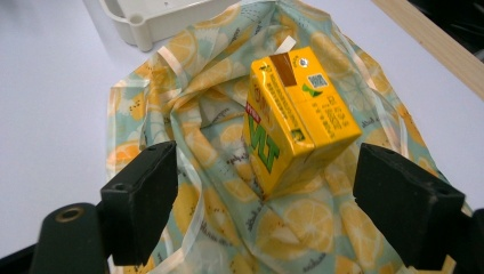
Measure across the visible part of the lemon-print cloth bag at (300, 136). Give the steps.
Real size ≈ 27.9 cm
Endpoints: (109, 136), (419, 136)
Size in pixels = 419 - 109 = 310 px
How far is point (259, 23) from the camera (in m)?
0.225
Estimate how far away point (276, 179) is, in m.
0.161
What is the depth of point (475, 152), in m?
0.263
